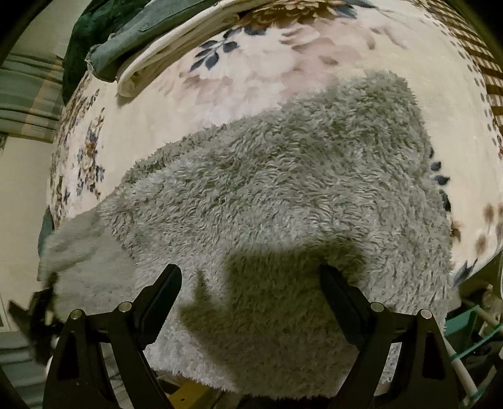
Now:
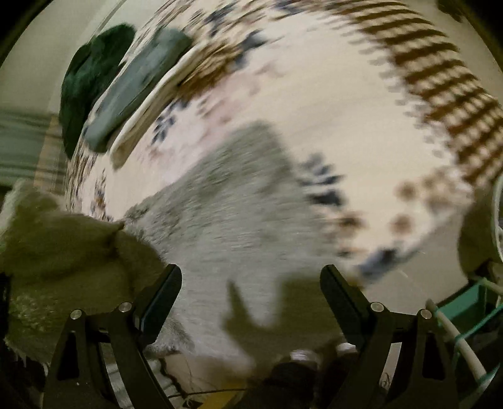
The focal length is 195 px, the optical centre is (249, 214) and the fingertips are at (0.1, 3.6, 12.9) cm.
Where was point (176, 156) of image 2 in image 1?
[236, 87]
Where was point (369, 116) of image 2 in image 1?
[473, 129]
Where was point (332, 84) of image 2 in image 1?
[448, 82]
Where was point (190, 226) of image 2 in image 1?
[267, 199]
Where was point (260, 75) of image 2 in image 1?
[375, 34]
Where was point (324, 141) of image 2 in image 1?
[438, 135]
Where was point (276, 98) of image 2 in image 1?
[399, 66]
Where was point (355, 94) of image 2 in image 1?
[464, 102]
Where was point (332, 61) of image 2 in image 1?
[447, 60]
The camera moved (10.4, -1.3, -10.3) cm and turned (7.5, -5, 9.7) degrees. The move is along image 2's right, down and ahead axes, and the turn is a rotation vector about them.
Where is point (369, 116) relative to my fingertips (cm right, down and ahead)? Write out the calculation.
In image 1: (473, 129)
Lens distortion: too large to triangulate
Depth by eye ≈ 17.6 cm
Right of the camera ≈ 14.2 cm
Down from the camera ≈ -11.6 cm
From the fingertips = (right, down, depth) - fingertips = (14.2, -11.6, 17.6) - (0.1, 3.6, 12.9) = (14.1, -15.2, 4.7) cm
Between the fingers? no
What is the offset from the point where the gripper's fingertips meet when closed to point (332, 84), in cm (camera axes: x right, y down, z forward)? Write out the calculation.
In image 1: (448, 82)
Lens distortion: too large to triangulate
Depth by eye ≈ 18.9 cm
Right of the camera ≈ 10.5 cm
Down from the camera ≈ -16.4 cm
From the fingertips = (right, down, depth) - fingertips = (10.5, -16.4, 18.9) - (0.1, 3.6, 12.9) = (10.4, -20.0, 6.0) cm
Between the fingers? no
